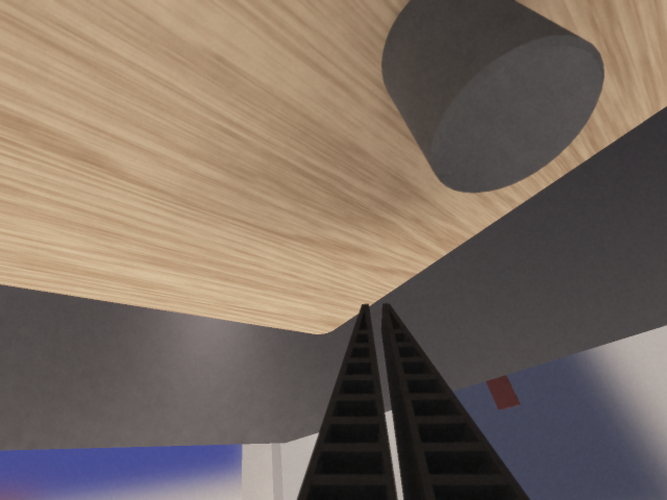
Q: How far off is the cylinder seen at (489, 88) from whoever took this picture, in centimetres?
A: 5.6cm
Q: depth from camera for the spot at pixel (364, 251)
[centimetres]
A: 16.2cm
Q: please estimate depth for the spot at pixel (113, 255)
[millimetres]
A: 134mm
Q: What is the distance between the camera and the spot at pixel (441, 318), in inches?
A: 10.0in
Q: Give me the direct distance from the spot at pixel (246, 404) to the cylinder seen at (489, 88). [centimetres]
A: 39.6cm
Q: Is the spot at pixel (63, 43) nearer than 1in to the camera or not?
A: No
